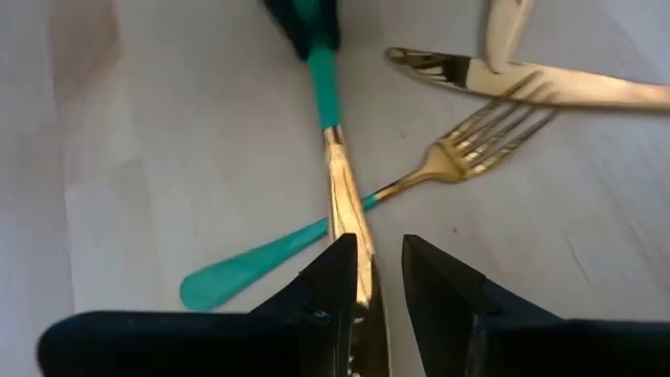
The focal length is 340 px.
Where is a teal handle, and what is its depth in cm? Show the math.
Position in the image: (213, 284)
Opposite edges: (182, 300), (325, 234)
Size in pixels = √((325 − 182)² + (300 − 234)²) = 157 px
True size ≈ 7.0 cm
Distance from the camera = focal length × true size / size in pixels = 340 × 7.0 / 157 = 15.2 cm
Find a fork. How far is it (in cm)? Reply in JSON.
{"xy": [483, 140], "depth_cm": 14.6}
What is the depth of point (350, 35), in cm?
17.2
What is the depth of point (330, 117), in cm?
16.0
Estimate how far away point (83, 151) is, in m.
0.182
